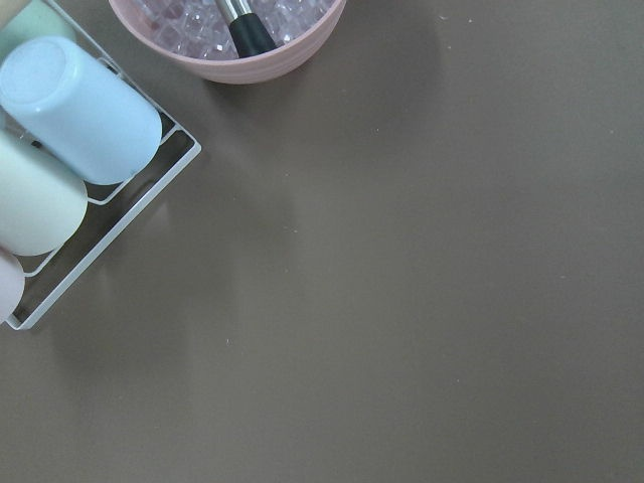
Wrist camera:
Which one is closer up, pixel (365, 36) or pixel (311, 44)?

pixel (311, 44)

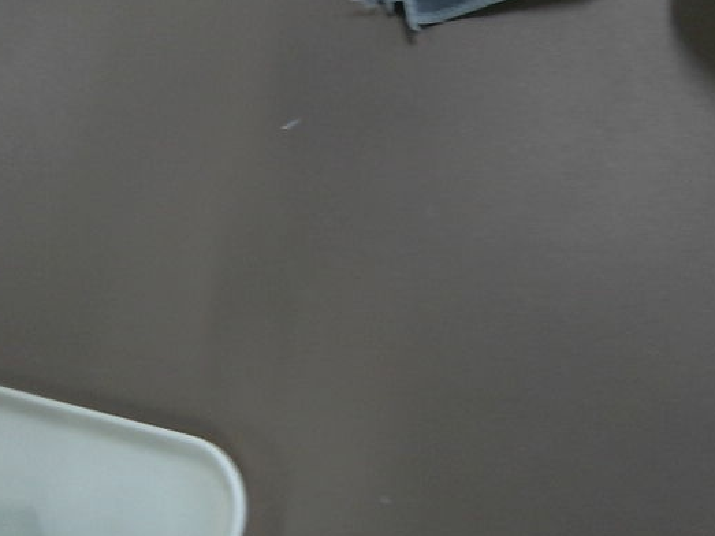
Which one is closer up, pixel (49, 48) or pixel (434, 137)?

pixel (434, 137)

